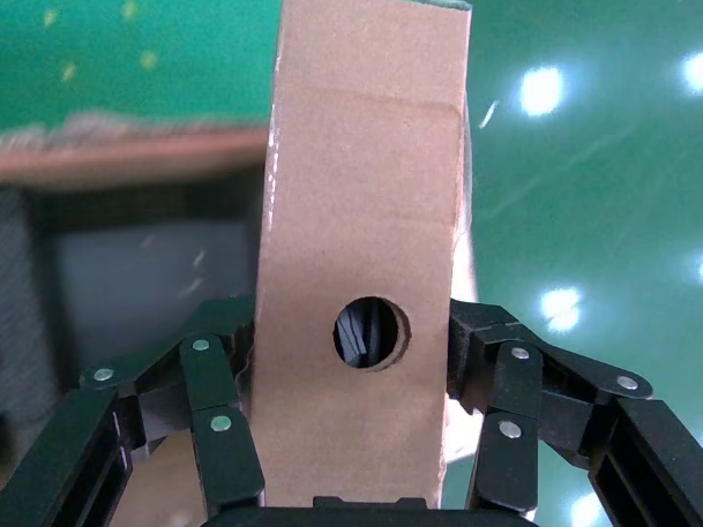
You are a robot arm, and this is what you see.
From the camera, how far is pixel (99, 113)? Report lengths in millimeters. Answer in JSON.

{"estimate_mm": 487}

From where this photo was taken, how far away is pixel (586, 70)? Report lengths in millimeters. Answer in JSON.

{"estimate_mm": 652}

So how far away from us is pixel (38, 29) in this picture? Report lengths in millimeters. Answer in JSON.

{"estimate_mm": 465}

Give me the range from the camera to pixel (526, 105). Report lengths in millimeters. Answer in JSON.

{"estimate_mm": 631}

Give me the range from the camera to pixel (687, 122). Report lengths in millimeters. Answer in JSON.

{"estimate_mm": 702}

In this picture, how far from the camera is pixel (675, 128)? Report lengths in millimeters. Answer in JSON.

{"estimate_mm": 697}

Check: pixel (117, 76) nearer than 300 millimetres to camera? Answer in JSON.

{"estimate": false}

